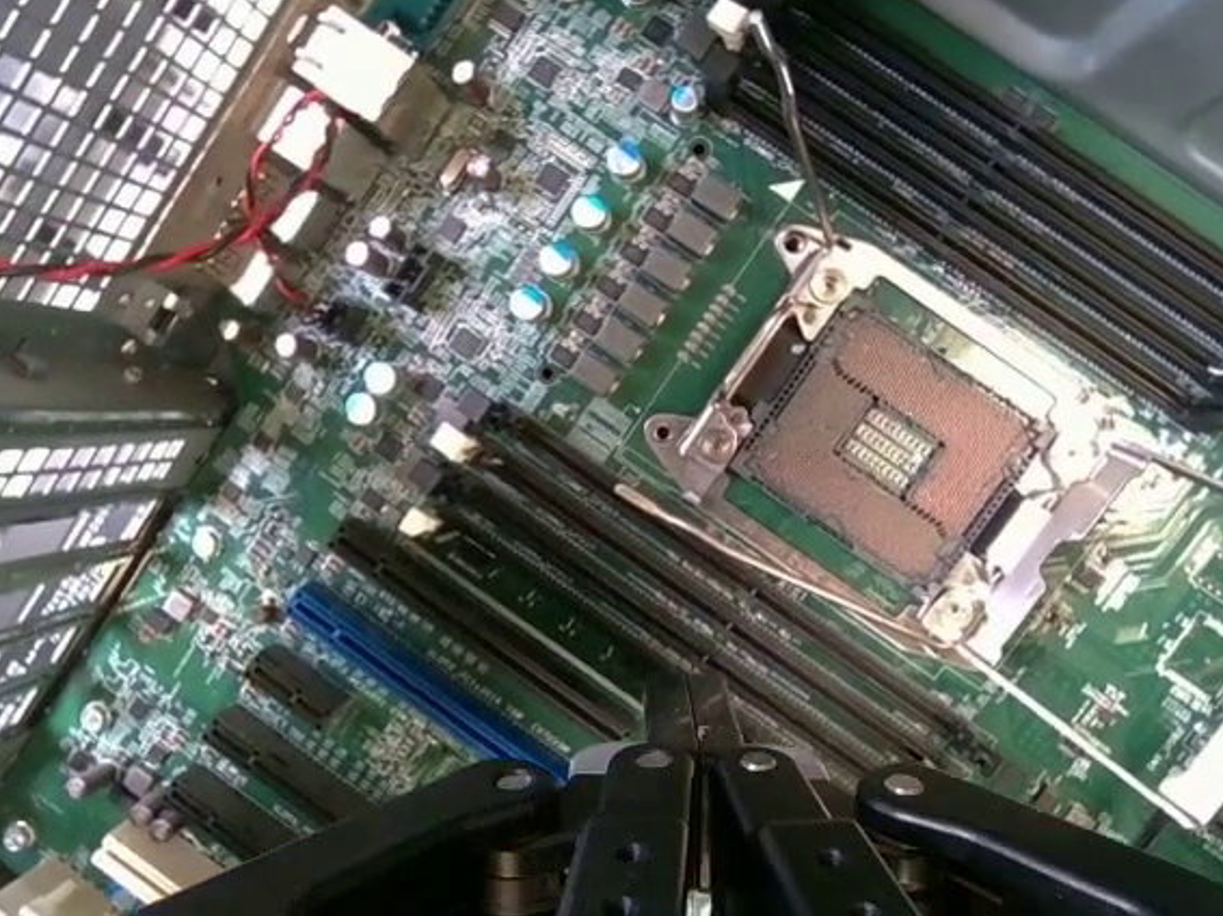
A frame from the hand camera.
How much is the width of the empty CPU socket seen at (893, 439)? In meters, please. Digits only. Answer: 0.057
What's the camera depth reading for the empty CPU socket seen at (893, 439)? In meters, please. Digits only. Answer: 0.207
